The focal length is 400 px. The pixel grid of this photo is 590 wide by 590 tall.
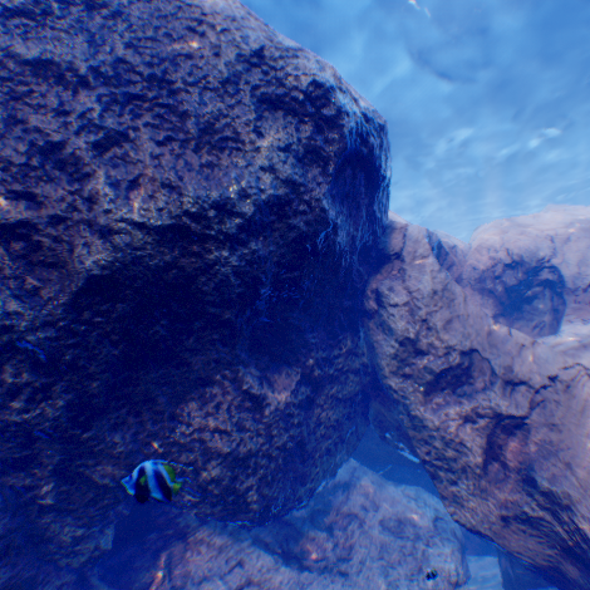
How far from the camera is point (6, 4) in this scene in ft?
10.6

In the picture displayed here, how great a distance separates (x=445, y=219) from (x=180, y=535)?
25.1 m

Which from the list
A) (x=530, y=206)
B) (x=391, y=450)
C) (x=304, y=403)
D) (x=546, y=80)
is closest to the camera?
(x=304, y=403)

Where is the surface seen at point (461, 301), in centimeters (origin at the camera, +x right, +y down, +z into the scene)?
(212, 8, 495)

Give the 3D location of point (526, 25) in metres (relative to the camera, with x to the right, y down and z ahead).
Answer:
(6.45, -7.49, 10.17)

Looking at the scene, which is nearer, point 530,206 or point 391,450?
point 391,450

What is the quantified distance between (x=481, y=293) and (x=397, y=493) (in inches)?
145

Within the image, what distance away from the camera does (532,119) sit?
14.5 m

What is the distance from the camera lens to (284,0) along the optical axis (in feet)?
32.3

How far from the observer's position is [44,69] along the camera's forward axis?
3265 millimetres

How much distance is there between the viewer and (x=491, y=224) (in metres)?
7.47

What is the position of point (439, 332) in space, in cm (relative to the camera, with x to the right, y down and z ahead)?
(181, 45, 488)

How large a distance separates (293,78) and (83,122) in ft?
6.06

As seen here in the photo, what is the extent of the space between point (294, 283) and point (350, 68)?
10.7 m

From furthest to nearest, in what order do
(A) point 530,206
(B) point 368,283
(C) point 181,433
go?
(A) point 530,206 > (B) point 368,283 > (C) point 181,433

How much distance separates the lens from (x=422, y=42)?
10.9 m

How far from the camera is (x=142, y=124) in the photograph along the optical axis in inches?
134

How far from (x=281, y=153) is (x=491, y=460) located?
3.98m

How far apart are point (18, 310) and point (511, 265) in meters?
6.78

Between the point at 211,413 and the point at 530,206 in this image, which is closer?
the point at 211,413

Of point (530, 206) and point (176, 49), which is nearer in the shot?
point (176, 49)

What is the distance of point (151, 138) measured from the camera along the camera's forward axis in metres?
3.40

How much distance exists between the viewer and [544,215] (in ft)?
24.3
